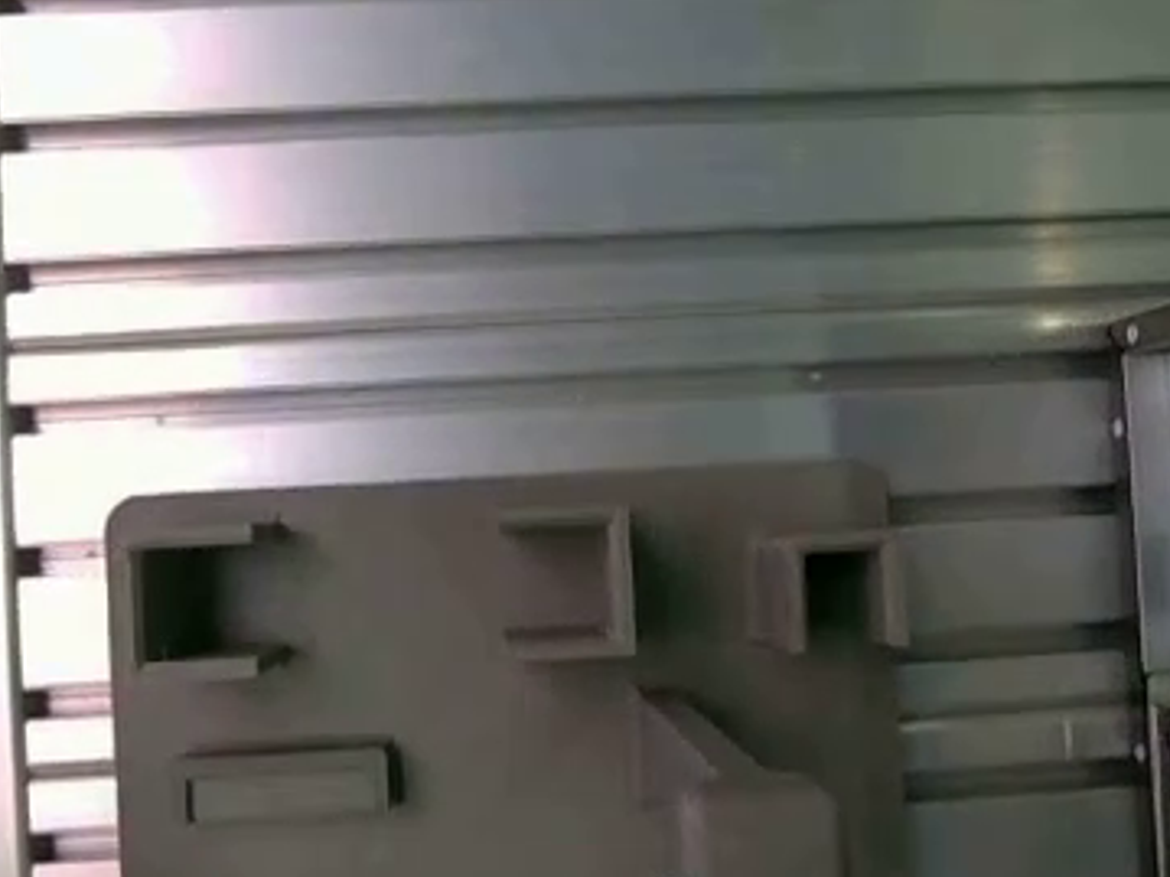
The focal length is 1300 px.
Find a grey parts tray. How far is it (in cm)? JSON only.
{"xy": [431, 722], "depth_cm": 35.6}
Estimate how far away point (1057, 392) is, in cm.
37.5
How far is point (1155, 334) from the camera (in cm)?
34.9
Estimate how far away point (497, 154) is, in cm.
36.9
